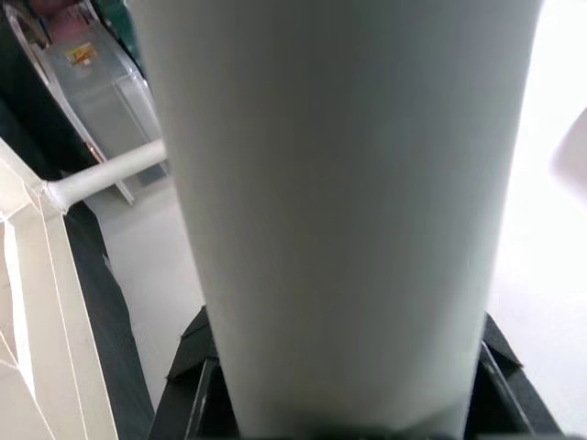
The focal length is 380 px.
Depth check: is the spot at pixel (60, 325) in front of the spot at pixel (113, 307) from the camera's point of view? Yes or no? Yes
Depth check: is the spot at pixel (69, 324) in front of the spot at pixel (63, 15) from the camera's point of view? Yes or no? Yes
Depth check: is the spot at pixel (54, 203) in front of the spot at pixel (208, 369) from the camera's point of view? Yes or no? No
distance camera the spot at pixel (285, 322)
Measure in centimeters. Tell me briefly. Roughly 5 cm.
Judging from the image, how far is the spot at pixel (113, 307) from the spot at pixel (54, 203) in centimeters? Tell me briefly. I'd say 21 cm.
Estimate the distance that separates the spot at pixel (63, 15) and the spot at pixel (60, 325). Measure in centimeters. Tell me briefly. Around 78 cm, point to point.
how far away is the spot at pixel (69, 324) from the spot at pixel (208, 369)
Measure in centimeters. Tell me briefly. About 41 cm, straight-line.
